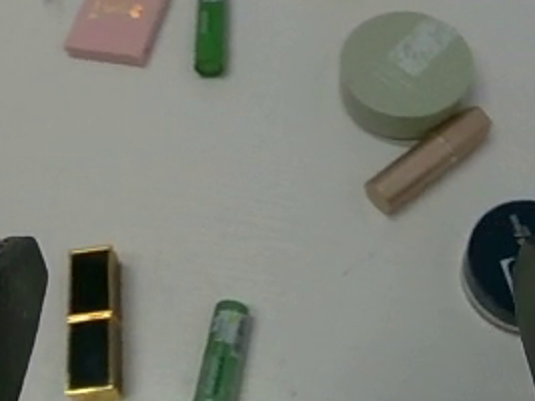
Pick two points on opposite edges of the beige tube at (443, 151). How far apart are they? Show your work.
Real span ~ 8.2 cm
Opposite edges: (372, 203), (489, 118)
Span in pixels = sqrt((489 - 372)**2 + (203 - 118)**2) = 145 px
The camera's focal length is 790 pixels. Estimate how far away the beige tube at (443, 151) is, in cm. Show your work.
Distance = focal length * real span / span in pixels = 790 * 8.2 / 145 = 44.7 cm
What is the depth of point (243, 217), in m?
0.432
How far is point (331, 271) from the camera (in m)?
0.413
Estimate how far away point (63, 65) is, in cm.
49.6
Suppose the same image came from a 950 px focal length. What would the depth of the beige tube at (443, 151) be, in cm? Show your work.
Distance = focal length * real span / span in pixels = 950 * 8.2 / 145 = 53.7 cm
